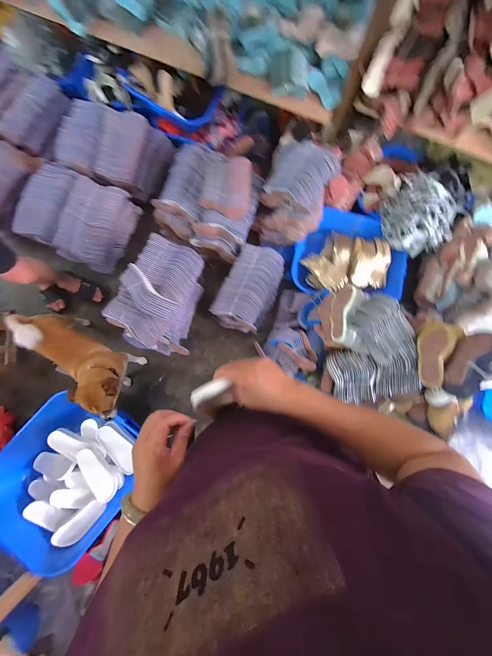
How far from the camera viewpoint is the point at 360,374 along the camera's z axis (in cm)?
111.2

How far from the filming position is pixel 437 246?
1.289 meters

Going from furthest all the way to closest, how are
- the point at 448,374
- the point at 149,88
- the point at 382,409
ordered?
the point at 149,88, the point at 382,409, the point at 448,374

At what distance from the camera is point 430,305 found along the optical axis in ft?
4.425

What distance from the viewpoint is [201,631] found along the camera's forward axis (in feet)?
0.504

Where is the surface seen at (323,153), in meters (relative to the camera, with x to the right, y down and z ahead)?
(0.329, -0.743, 1.036)

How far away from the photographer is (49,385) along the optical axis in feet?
4.542

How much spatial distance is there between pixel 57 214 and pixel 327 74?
1.401 meters

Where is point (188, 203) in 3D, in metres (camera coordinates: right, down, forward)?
(-0.283, -0.615, 1.201)

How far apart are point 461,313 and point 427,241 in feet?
1.355

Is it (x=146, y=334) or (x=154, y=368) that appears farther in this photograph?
(x=154, y=368)

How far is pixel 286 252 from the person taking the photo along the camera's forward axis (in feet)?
4.463

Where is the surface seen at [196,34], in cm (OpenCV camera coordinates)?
(-21.7, -128.5, 106.5)

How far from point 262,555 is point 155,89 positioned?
6.448 feet

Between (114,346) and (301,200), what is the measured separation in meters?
1.384

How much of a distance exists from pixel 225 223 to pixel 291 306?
54.4cm

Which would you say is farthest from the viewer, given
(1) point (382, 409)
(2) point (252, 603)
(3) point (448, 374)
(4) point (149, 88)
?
(4) point (149, 88)

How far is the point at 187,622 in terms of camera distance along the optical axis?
6.29 inches

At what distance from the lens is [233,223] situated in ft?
3.945

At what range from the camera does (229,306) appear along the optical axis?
1171mm

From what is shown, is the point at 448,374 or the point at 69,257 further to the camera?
the point at 69,257

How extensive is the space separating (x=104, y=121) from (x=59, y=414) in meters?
1.520

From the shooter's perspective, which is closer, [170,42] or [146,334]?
[146,334]
